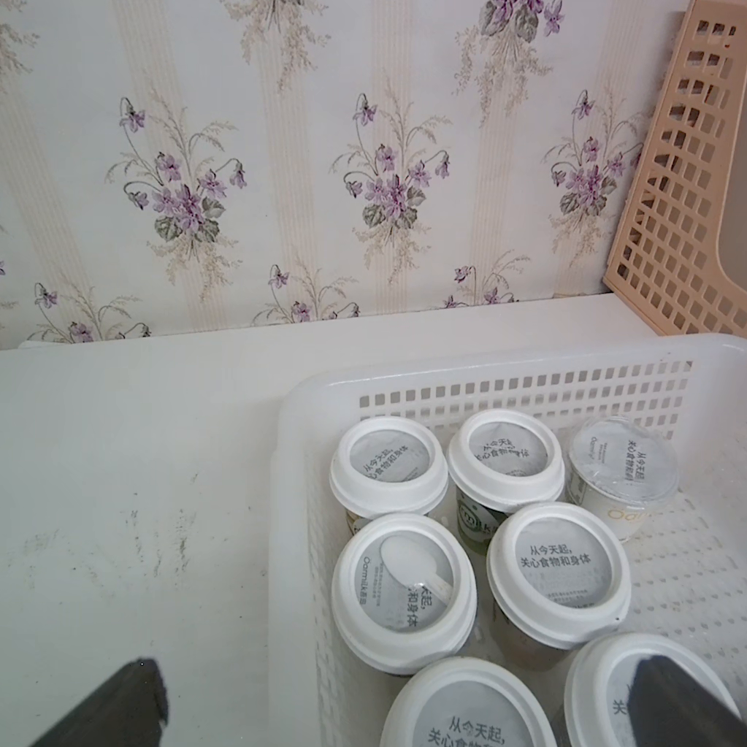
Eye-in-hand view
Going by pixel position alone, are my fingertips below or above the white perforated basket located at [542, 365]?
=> below
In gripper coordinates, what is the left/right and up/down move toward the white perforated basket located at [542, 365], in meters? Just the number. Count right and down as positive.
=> +0.099, +0.045
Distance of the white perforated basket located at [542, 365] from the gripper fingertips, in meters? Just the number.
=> 0.276
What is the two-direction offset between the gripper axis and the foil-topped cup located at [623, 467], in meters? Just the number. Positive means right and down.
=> +0.146, +0.092
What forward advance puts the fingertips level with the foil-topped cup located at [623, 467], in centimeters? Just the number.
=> 20.6
